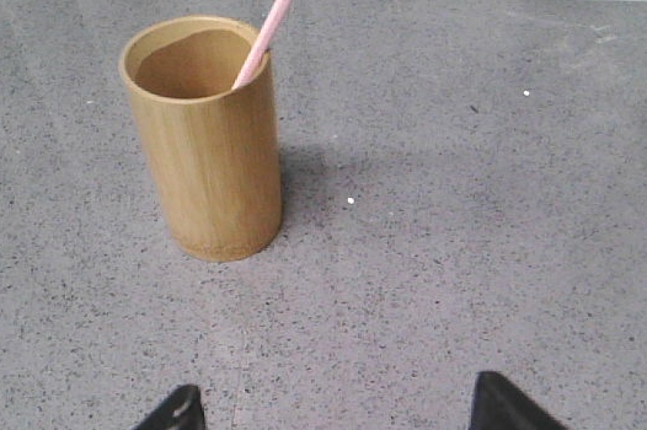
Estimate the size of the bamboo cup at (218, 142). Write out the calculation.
Physical size ~ 14.7 cm
Edge pixels: (181, 18), (252, 253)
Size in pixels = sqrt((252 - 181)**2 + (253 - 18)**2) = 245 px
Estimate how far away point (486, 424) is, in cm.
10.4
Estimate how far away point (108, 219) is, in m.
0.424
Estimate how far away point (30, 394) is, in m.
0.339
